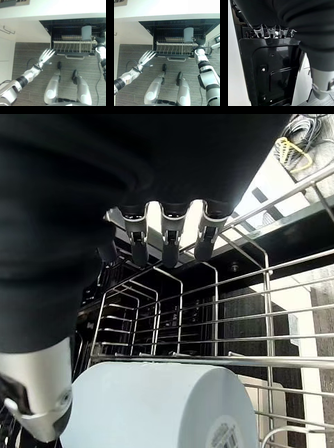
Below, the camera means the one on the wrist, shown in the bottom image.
Question: Tell me the distance between the camera and point (38, 412). Answer in cm. Number only.
Answer: 7.1

Question: Between point (63, 387) and point (60, 405), how far is it in cm? Number only.
Answer: 0.7

Question: Next, the distance between point (30, 254) and point (38, 412). Answer in cm. Number only.
Answer: 5.8

Question: Please estimate how far point (43, 361) lies from point (51, 390). Answer in cm. Number only.
Answer: 1.3

